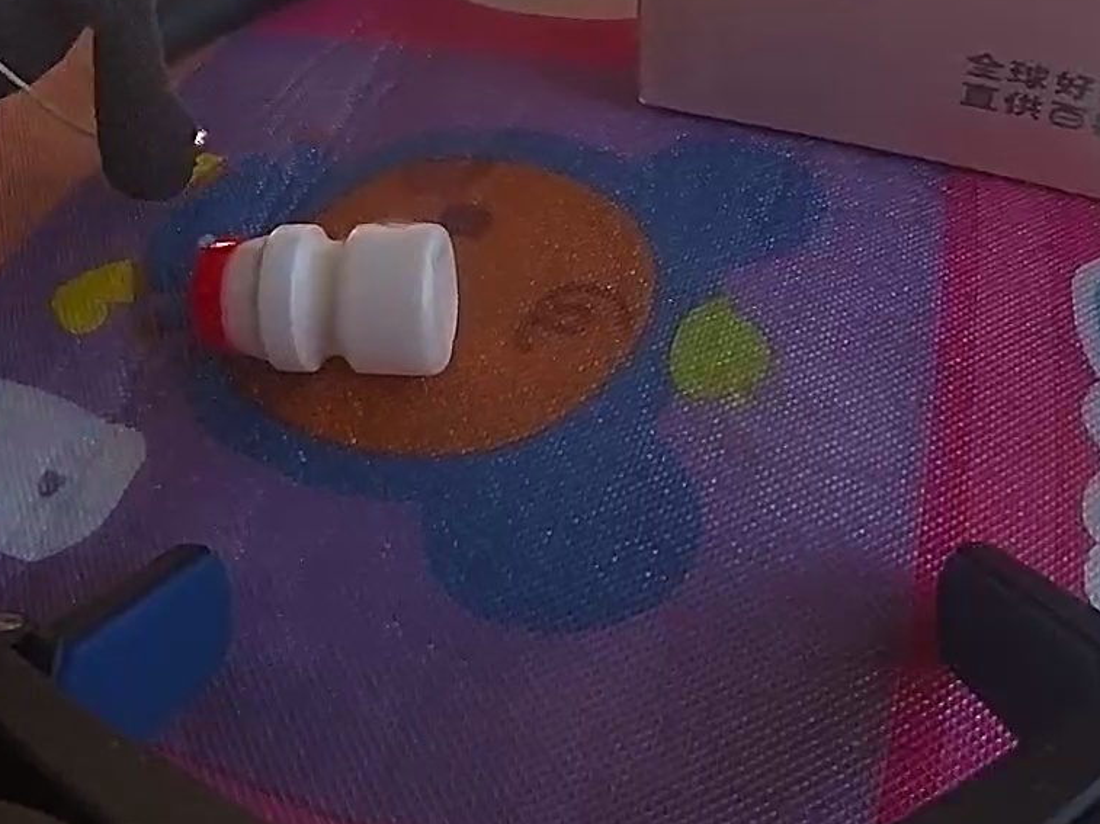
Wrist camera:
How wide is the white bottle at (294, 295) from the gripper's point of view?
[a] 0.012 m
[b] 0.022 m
b
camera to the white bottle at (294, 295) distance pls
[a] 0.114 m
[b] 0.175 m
b
